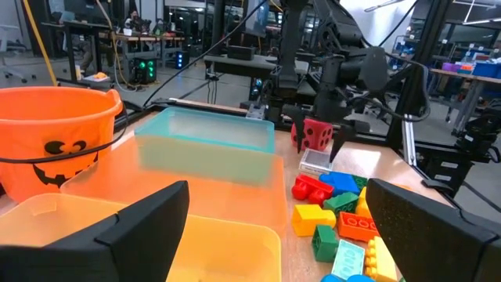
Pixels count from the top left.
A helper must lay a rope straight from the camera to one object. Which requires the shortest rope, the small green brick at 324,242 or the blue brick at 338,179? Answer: the small green brick
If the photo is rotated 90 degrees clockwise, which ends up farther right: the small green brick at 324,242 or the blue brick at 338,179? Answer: the blue brick
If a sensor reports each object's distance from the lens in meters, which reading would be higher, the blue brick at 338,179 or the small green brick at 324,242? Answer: the blue brick
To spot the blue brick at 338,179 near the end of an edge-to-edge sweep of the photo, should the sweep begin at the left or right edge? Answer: left
